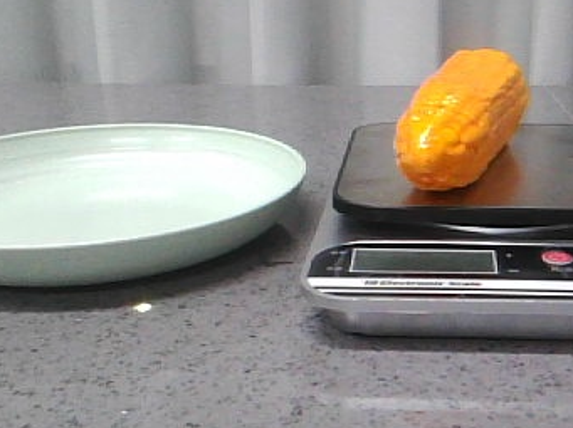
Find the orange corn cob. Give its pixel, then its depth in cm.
(457, 123), 31.7 cm
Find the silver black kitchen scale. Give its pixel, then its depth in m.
(395, 259), 0.322 m
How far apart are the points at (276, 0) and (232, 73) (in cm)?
11.3
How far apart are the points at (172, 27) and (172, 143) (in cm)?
34.6
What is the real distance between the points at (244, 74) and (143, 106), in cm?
10.5
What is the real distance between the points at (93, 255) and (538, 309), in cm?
16.4
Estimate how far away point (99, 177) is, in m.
0.471
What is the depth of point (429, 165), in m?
0.307
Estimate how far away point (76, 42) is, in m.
0.833
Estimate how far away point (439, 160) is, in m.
0.307
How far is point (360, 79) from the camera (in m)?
0.796
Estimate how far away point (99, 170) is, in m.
0.474
